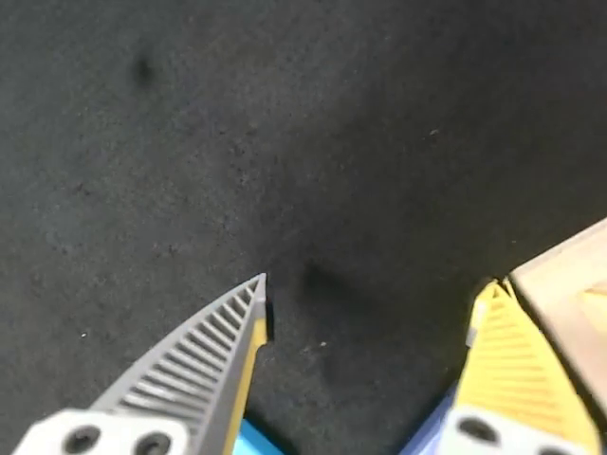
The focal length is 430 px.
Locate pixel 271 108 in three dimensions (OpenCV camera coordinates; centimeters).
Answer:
(-0.6, -3.2, 12.0)

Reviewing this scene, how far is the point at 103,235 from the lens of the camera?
0.447ft

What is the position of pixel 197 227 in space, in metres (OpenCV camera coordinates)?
(-0.028, 0.002, 0.128)

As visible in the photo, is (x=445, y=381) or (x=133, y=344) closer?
(x=445, y=381)

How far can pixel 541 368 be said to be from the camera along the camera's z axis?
0.090m

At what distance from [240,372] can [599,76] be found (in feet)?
0.354

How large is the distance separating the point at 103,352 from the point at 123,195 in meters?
0.051

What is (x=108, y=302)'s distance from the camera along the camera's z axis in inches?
5.44

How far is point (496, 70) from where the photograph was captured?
106 millimetres

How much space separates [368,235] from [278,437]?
6.6 centimetres

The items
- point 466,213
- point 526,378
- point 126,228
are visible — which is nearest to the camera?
point 526,378

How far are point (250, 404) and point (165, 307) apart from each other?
1.53 inches

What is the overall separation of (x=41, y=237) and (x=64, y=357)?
0.134ft

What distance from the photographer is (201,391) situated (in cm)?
8.7

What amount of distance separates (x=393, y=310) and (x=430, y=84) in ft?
0.195

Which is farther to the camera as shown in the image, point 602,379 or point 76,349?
point 76,349

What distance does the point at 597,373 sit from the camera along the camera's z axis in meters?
0.107

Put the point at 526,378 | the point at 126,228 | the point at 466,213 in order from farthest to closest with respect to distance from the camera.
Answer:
the point at 126,228 > the point at 466,213 > the point at 526,378

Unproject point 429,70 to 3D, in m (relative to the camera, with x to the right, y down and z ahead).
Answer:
(0.034, -0.038, 0.109)

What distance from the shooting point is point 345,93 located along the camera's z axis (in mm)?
115

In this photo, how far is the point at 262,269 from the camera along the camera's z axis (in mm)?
124

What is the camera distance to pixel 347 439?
122mm

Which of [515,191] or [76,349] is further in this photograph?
[76,349]
